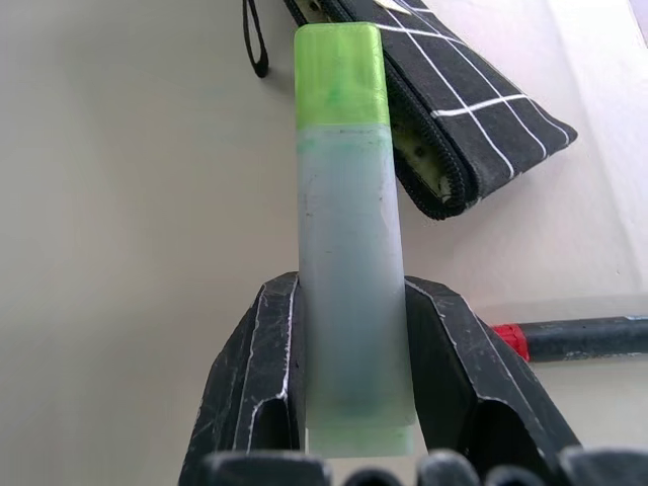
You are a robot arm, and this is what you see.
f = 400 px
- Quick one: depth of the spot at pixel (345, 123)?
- Roughly 9.2cm.
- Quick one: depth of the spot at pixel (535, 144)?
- Roughly 18.2cm.
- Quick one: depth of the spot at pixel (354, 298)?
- Roughly 8.4cm.
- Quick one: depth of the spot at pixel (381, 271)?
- Roughly 8.6cm.
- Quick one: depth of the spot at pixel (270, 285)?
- Roughly 8.4cm.
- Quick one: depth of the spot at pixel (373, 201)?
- Roughly 8.9cm.
